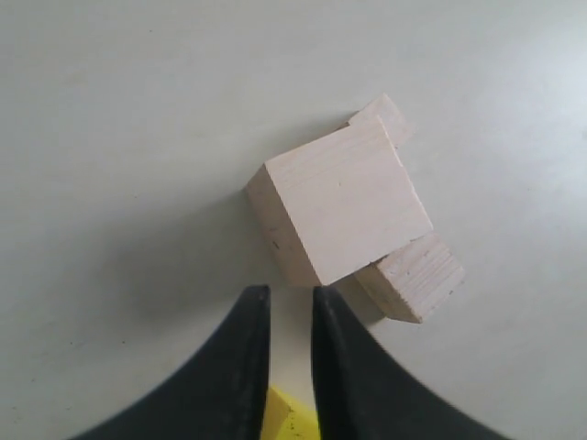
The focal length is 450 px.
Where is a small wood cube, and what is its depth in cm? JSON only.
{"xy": [337, 205], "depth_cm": 25.8}
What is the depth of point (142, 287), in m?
0.30
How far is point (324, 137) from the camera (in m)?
0.27
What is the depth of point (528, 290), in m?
0.38
